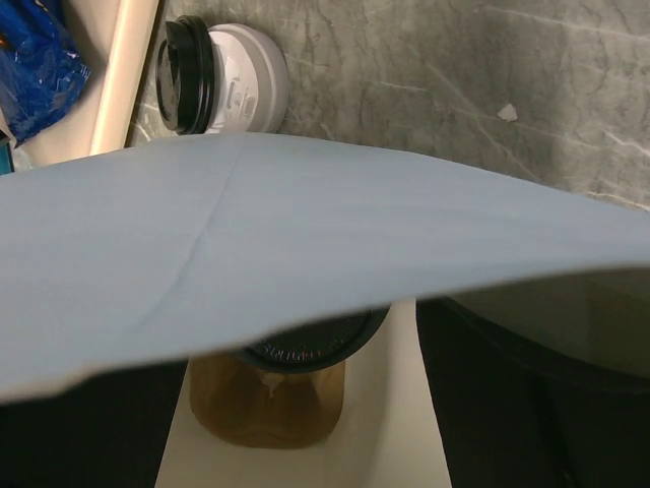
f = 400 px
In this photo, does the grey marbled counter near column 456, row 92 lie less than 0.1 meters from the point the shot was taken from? No
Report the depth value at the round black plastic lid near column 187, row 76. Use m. It's 0.274 meters away.
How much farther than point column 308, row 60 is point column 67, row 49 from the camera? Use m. 0.046 meters.
